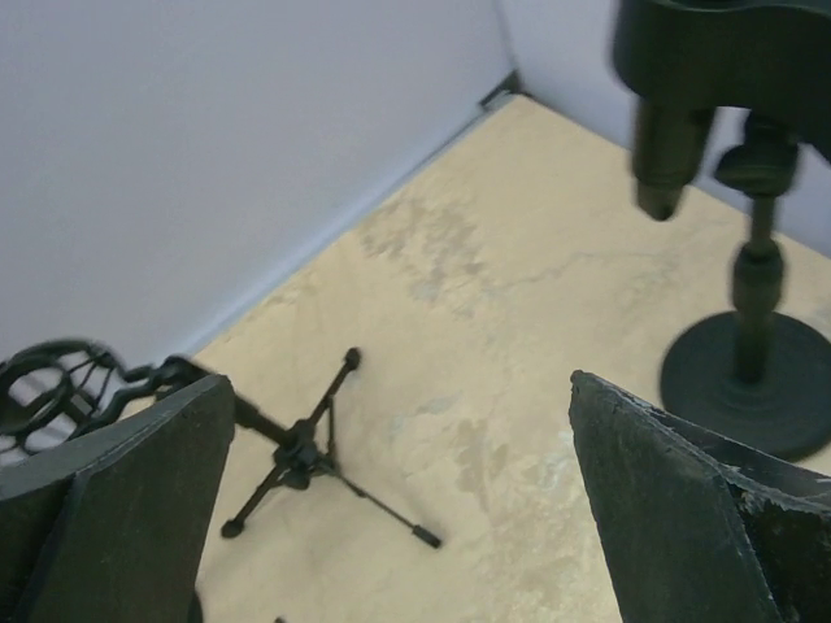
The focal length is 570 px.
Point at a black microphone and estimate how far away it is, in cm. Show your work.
Position in the image: (669, 129)
Opposite edges: (632, 157), (699, 166)
Span in the image = √((699 − 632)² + (166 − 157)²) = 68 px
Physical span ≈ 2.7 cm
Distance = focal length × physical span ÷ span in the image = 570 × 2.7 ÷ 68 = 22.6 cm
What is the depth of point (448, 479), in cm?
43.0
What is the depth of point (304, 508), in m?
0.47
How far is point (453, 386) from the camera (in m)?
0.47
